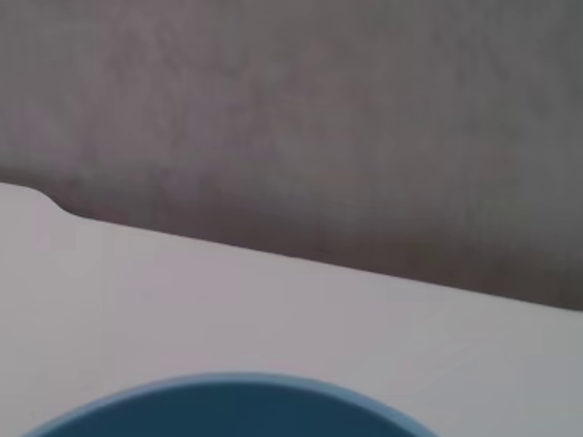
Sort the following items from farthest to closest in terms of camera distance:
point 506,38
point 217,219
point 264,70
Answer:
point 217,219 → point 264,70 → point 506,38

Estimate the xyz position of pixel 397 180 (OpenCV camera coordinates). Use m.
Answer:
(0.060, -0.021, 0.548)

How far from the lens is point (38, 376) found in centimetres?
48.3

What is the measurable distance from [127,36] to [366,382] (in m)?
0.257

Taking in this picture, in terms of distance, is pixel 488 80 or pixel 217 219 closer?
pixel 488 80

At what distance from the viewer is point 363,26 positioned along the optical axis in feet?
1.684

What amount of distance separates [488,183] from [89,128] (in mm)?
260

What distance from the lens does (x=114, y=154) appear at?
63.1cm

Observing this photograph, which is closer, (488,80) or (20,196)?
(488,80)

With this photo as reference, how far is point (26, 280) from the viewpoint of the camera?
1.840 ft

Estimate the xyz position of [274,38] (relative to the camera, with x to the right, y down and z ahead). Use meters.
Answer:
(-0.009, -0.100, 0.540)

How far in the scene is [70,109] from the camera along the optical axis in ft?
2.067

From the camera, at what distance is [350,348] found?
0.492m

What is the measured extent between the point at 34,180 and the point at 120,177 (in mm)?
74

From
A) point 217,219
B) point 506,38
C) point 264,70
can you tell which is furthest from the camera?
point 217,219

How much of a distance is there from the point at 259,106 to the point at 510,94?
0.148m

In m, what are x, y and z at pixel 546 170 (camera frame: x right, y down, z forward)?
(0.133, -0.025, 0.507)

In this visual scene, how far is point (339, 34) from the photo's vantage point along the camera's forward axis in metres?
0.522

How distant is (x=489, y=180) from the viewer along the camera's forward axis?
523mm

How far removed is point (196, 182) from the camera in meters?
0.612

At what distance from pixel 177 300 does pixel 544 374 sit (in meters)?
0.198

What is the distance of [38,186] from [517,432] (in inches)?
15.00

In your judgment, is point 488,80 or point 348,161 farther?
point 348,161
